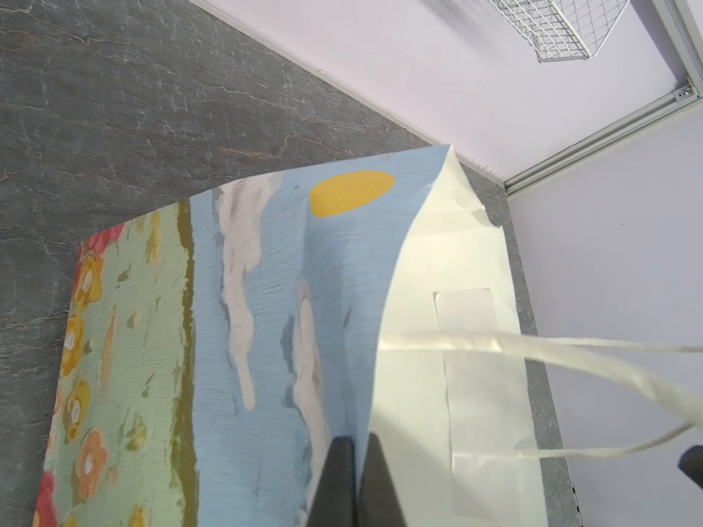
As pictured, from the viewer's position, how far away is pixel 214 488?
12.6 cm

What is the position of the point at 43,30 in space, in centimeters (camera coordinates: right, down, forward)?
(-29.4, -20.8, 33.1)

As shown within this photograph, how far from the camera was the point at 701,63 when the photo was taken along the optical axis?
0.60 meters

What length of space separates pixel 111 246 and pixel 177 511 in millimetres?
160

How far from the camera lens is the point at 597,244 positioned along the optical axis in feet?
2.52

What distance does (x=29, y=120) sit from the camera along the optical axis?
30.4 centimetres

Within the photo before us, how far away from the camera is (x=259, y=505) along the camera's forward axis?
0.11 m

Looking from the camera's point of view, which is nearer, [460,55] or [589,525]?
[460,55]

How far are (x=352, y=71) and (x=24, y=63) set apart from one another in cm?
42.9

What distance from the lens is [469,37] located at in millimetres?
561

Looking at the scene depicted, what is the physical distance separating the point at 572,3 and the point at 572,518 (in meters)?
0.81

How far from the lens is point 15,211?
0.28 meters

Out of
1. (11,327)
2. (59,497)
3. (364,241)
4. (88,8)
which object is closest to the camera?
(364,241)

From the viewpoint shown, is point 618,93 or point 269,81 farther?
point 618,93

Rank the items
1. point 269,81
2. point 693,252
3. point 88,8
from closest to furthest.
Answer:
point 88,8, point 269,81, point 693,252

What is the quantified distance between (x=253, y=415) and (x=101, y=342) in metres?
0.15

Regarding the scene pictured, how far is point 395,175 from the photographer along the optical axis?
11.9 centimetres

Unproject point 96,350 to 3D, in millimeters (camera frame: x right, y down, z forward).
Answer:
(-155, 49, 216)

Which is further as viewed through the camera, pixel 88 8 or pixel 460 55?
pixel 460 55

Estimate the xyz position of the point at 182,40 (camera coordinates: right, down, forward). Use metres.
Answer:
(-0.205, -0.254, 0.425)

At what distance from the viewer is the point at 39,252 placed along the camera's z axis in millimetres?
283

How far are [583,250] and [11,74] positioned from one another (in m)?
0.95

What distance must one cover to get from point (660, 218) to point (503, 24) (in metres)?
0.47
